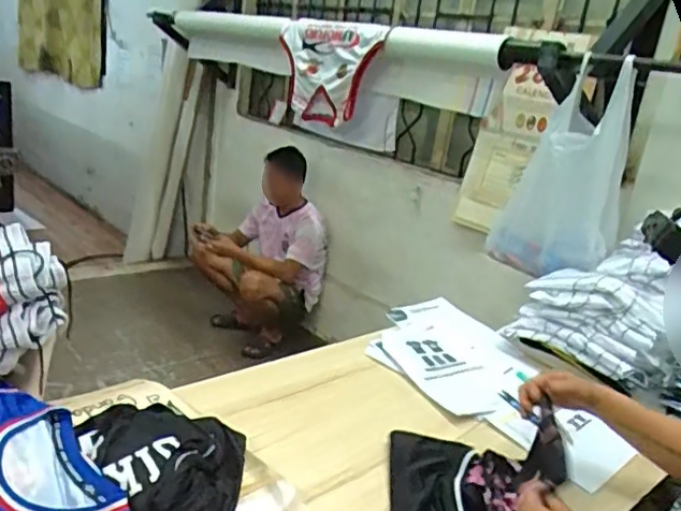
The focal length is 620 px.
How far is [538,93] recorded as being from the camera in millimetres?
1949

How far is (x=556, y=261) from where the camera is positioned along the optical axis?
151.4 centimetres

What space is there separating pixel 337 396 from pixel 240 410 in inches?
7.22

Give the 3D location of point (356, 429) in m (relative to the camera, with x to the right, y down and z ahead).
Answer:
(0.026, 0.293, 1.041)

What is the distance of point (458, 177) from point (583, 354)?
112.0cm

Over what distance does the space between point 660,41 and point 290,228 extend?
1.52 m

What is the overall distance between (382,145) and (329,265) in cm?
73.4

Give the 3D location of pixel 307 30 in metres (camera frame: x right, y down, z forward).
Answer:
(-0.107, -0.736, 2.030)

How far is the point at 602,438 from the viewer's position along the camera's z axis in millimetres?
1185

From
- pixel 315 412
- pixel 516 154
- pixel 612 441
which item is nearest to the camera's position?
pixel 315 412

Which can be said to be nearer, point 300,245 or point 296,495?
point 296,495

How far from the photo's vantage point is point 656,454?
0.99 metres

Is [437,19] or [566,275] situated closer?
[566,275]

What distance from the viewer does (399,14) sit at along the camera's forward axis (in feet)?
7.62

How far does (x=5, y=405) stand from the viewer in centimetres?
78.7

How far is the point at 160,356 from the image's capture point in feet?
8.25

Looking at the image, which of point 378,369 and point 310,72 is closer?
point 378,369

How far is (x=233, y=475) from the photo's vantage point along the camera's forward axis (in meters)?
0.88

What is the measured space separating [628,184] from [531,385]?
908 mm

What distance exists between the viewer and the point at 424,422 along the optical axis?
107.9 centimetres

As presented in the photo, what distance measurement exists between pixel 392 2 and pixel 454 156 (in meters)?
0.62

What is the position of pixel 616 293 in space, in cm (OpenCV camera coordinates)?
(55.6, 7.7, 125.2)

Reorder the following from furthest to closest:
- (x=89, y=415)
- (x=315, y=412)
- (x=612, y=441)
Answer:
(x=612, y=441) > (x=315, y=412) > (x=89, y=415)
